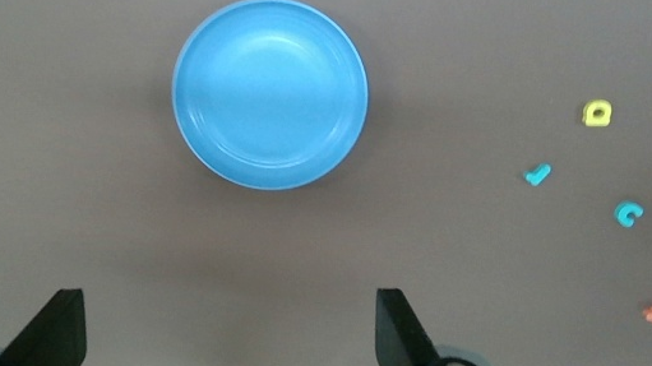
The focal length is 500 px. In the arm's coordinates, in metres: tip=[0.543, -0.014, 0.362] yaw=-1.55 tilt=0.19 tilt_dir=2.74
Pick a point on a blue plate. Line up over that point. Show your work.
Blue plate: at (268, 95)
Spot straight below the gripper: (280, 82)
Gap right in the picture ≈ -0.012 m
Gap up in the picture ≈ -0.013 m
Picture right, in the arm's axes = (cos(yaw), sin(yaw)) = (cos(-1.55), sin(-1.55)) = (0.021, -1.000)
Picture up, in the arm's axes = (-sin(yaw), cos(yaw)) = (1.000, 0.021)
Move = gap right × picture right + gap up × picture up = -0.012 × (0.021, -1.000) + (-0.013) × (1.000, 0.021) = (-0.013, 0.012) m
New position = tip + move = (0.543, -0.014) + (-0.013, 0.012) = (0.530, -0.002) m
Distance to move = √((-0.013)² + 0.012²) = 0.018 m
Lined up to begin with (within 0.02 m)? 0.018 < 0.02, so yes
